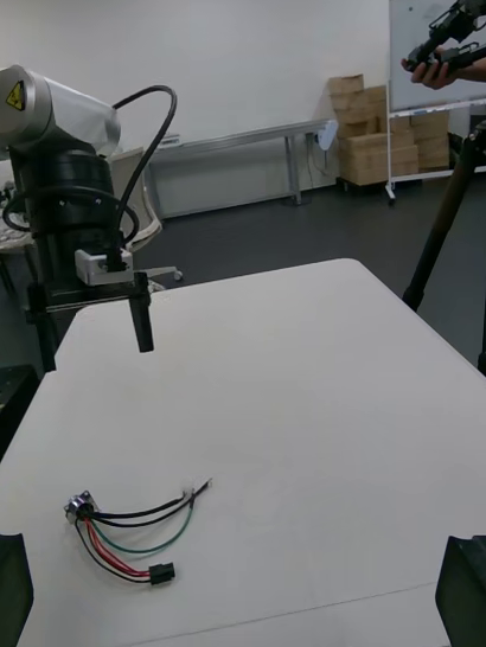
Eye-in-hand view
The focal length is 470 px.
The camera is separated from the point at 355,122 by 487.9 centimeters.
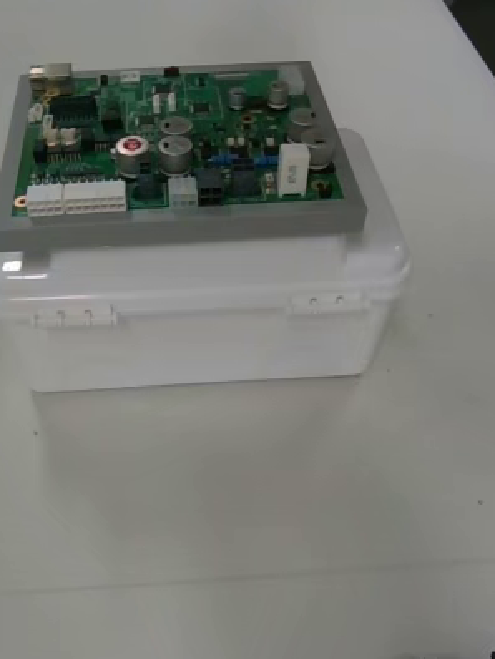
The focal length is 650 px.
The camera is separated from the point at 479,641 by 33.9 centimeters.
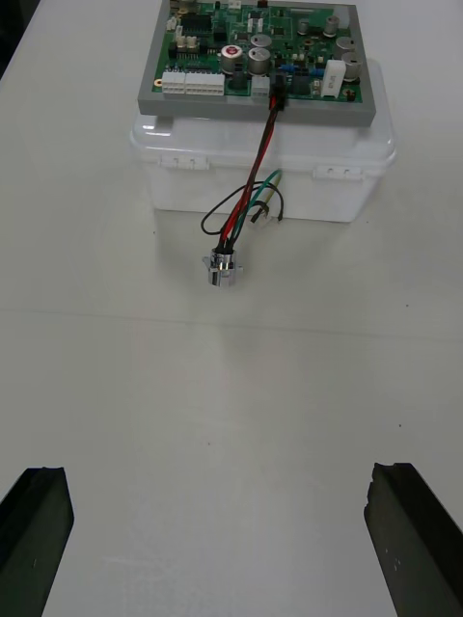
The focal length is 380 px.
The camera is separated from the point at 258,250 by 41.5 centimeters.
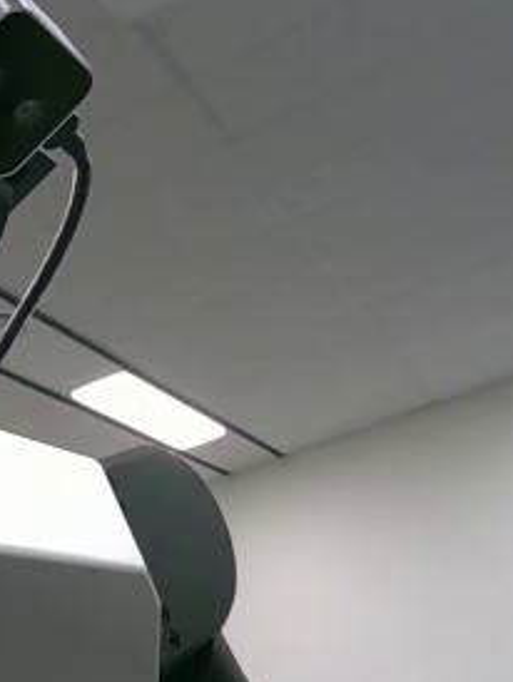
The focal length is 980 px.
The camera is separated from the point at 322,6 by 252.6 centimeters.
